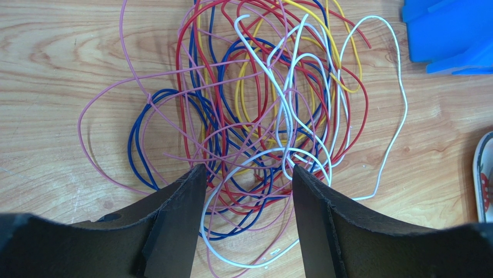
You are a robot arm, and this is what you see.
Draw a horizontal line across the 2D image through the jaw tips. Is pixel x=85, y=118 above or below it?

Above.

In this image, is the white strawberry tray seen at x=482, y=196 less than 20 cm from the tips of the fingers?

No.

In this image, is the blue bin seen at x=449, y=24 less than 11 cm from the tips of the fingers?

No.

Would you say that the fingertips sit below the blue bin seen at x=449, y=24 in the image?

Yes.

